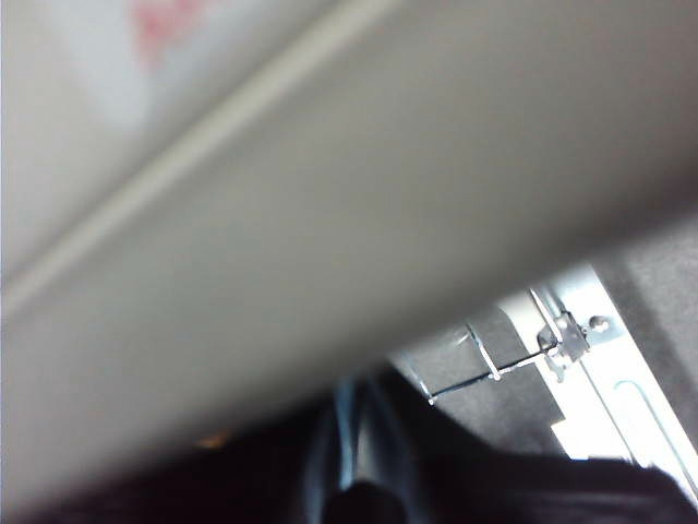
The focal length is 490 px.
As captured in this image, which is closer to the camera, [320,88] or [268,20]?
[320,88]

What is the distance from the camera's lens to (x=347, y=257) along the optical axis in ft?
0.282

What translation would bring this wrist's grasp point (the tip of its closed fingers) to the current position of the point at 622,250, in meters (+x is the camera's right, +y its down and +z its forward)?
(0.109, -0.030, 0.069)

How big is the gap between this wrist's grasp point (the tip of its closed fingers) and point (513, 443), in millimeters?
141

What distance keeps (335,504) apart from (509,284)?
5.2cm

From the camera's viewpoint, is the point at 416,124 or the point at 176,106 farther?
the point at 176,106

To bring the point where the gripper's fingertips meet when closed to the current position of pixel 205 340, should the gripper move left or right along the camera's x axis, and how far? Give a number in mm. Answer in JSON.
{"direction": "left", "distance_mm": 29}

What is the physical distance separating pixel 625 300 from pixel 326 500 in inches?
6.48

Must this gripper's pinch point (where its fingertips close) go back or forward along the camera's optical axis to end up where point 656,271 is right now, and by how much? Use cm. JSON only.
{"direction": "forward", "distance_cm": 6.5}

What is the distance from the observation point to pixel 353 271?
86 mm

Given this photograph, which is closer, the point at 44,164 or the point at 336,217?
the point at 336,217

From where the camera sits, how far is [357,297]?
0.087 m

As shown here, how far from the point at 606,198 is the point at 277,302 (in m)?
0.058

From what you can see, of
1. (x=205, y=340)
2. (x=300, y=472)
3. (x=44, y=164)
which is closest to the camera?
(x=300, y=472)

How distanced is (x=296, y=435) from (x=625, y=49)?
0.081 meters

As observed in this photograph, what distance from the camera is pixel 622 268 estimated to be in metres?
0.204

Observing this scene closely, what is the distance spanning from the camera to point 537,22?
0.077 m

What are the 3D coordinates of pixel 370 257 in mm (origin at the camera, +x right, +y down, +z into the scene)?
(2, -1, 85)

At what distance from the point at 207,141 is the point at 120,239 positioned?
0.027 meters

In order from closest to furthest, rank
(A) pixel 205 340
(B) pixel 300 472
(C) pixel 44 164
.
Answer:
(B) pixel 300 472 → (A) pixel 205 340 → (C) pixel 44 164

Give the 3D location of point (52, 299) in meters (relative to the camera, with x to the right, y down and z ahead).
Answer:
(-0.063, 0.008, 0.103)

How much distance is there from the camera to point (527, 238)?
0.262ft

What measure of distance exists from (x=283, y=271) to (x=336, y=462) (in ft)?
0.148

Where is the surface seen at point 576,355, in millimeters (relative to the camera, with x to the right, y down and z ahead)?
(79, 34, 178)

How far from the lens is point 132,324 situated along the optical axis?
3.87 inches

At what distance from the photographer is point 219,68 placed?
0.110m

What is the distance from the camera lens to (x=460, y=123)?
3.12 inches
